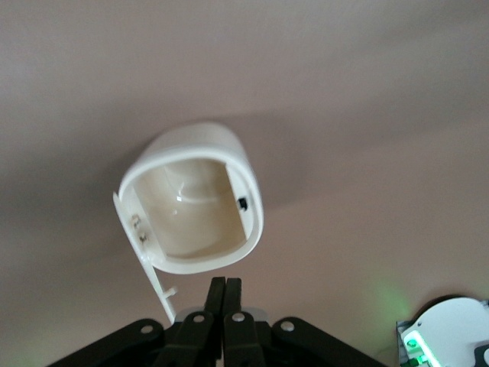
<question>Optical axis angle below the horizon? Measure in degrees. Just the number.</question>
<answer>64</answer>
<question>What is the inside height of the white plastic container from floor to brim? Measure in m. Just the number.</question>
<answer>0.124</answer>
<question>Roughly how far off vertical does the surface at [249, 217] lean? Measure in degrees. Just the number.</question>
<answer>83</answer>
